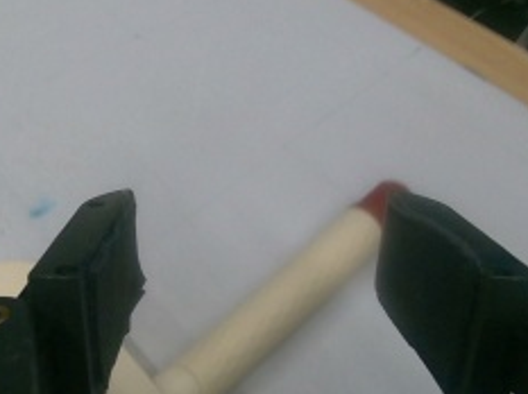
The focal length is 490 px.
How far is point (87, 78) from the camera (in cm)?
27.5
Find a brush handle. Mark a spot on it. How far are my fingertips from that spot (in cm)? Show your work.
Where the fingertips would meet: at (257, 241), depth ≈ 11.2 cm
Brush handle: at (227, 354), depth ≈ 18.2 cm
Ahead = object depth - fingertip depth = 18.2 - 11.2 = 7.0 cm
Right of the fingertips ≈ -0.6 cm
Down from the fingertips ≈ 4.6 cm
Straight-line distance = √(ahead² + right² + down²) = √(7.0² + (-0.6)² + 4.6²) = 8.4 cm
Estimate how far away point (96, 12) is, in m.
0.31
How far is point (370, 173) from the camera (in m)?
0.26
